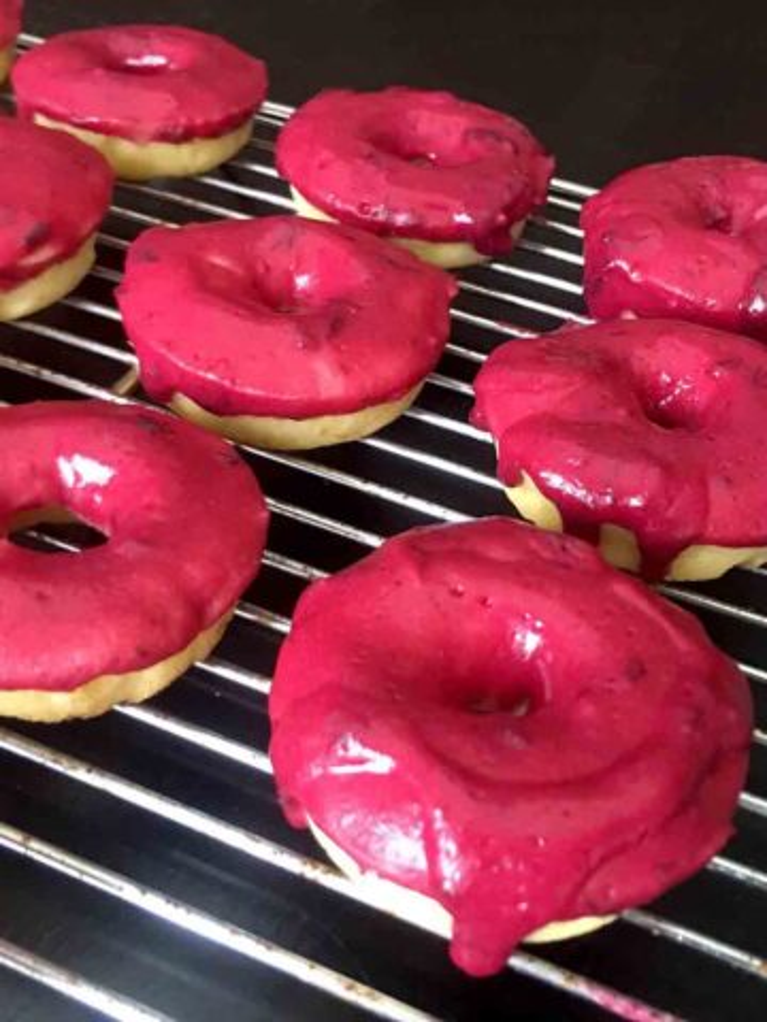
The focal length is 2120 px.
Q: Where along the depth axis is the donut at pixel 508,731, counting from the camera? (in mm)
A: 341 millimeters
Q: Grasp planning: width of the donut at pixel 508,731? (in mm)
A: 77 millimeters
